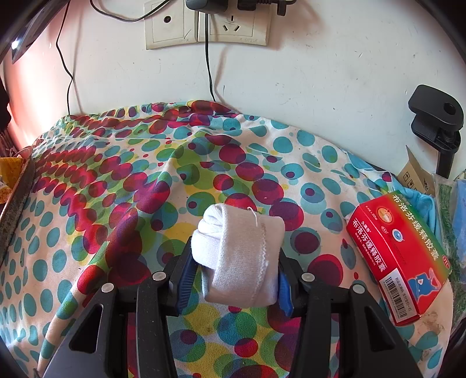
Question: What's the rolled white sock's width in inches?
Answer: ~1.8 inches.

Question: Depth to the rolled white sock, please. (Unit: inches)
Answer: ~3.2 inches.

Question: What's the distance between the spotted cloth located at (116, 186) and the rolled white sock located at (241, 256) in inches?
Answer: ~6.1 inches.

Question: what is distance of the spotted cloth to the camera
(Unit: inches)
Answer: ~6.3 inches.

